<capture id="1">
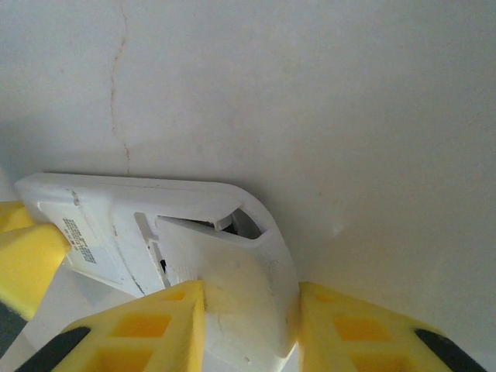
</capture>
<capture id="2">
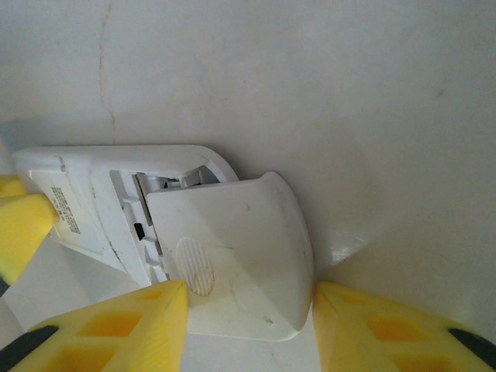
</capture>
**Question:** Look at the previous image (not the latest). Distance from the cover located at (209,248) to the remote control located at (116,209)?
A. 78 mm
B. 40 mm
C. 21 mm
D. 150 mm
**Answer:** B

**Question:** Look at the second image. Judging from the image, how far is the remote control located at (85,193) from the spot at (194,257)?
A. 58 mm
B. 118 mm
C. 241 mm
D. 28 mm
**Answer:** A

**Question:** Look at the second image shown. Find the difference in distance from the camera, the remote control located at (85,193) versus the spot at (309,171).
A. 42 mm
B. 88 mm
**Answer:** A

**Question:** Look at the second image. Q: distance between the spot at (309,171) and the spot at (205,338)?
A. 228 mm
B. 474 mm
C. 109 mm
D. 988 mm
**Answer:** C

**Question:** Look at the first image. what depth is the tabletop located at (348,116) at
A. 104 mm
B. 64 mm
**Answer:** B

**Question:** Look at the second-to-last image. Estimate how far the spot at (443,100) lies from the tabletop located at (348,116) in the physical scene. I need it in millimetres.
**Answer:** 17 mm.

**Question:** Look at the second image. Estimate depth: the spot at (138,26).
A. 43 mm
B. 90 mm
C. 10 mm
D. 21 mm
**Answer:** B

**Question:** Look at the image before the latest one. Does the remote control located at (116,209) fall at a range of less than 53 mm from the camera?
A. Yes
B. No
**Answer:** B

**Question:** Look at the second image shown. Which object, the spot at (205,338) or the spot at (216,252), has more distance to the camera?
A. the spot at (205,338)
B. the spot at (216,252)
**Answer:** A

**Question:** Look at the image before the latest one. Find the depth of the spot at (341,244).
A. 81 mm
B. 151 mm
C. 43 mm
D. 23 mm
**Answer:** A

